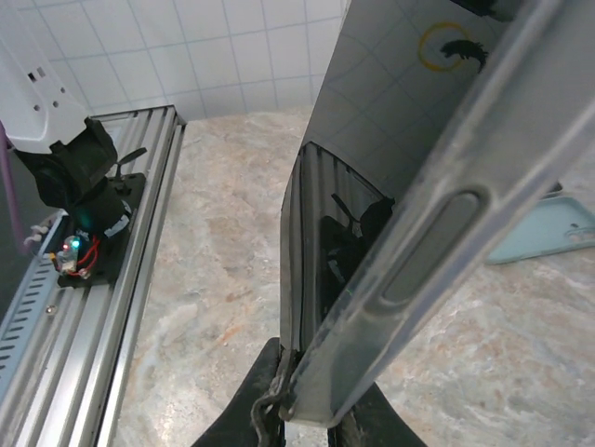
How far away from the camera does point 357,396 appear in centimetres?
6.4

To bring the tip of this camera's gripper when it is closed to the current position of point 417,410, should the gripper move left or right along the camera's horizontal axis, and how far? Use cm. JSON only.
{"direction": "right", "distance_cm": 9.7}

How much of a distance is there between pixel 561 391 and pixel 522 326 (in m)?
0.061

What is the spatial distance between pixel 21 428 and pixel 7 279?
0.205m

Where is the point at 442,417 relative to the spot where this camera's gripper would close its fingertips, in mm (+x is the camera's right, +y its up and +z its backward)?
(116, -126, -205)

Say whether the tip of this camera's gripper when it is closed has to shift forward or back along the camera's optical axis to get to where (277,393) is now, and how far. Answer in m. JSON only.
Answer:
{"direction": "back", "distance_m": 0.026}

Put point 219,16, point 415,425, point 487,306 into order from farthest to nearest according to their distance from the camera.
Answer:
point 219,16, point 487,306, point 415,425

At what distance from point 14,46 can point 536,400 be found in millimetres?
539

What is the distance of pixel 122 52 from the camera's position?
63.1cm

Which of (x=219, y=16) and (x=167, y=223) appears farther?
(x=219, y=16)

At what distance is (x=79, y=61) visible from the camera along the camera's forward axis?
635 mm

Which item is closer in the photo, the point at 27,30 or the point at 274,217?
the point at 27,30

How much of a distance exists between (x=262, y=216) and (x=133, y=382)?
0.238m

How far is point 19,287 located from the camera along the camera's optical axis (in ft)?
1.434

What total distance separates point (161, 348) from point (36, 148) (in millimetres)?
234

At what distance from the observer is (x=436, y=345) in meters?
0.342

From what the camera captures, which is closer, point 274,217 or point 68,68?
point 274,217

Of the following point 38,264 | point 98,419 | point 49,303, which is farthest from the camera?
point 38,264

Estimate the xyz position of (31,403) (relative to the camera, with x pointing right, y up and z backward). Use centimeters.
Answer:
(-25.5, -16.9, -34.0)

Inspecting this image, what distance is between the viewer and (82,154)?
394 mm

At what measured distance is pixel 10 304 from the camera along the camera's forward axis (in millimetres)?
420

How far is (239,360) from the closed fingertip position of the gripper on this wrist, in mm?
279

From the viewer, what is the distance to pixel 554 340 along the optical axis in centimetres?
33.5

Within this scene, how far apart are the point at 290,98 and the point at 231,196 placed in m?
0.307

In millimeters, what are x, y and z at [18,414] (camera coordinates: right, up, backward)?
(-262, -176, -333)

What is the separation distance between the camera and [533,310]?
35.7cm

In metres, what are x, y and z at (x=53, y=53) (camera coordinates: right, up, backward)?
(-0.427, 0.294, -0.621)
